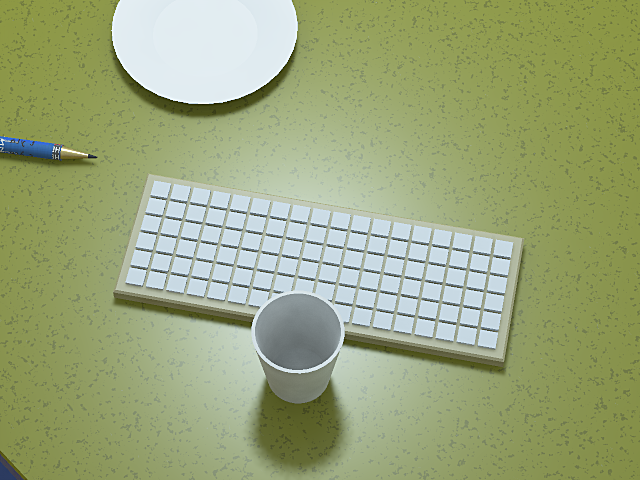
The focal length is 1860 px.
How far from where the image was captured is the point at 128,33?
1833 mm

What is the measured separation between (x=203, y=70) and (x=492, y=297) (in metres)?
0.37

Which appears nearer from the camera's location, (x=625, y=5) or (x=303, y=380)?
(x=303, y=380)

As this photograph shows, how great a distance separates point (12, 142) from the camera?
1765 millimetres

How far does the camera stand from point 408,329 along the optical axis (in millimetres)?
1665

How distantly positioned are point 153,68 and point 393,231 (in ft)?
0.97

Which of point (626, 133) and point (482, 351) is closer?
point (482, 351)

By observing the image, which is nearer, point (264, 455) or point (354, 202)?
point (264, 455)

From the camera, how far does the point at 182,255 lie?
1.70 metres

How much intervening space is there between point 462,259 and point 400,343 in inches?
4.02

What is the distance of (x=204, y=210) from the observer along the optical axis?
1.73 meters

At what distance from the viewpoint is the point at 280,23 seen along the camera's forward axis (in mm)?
1841

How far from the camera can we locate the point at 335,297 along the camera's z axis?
168.4 cm

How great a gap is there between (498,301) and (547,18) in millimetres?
338

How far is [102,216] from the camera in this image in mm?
1742

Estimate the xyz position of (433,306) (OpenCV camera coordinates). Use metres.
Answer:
(0.102, 0.060, 1.677)

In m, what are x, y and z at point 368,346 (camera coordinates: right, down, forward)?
(0.044, 0.096, 1.675)
